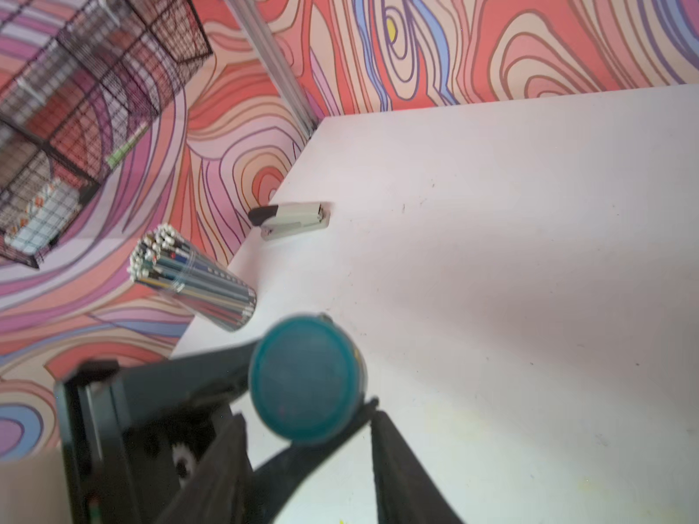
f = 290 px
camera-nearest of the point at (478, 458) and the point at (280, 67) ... point at (478, 458)
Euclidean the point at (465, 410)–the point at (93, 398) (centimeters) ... 30.3
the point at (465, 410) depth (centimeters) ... 30.4
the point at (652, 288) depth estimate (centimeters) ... 29.8
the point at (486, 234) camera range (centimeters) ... 38.6
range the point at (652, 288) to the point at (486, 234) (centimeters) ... 14.3
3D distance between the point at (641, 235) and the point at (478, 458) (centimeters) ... 25.2
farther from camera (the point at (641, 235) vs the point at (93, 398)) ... point at (641, 235)
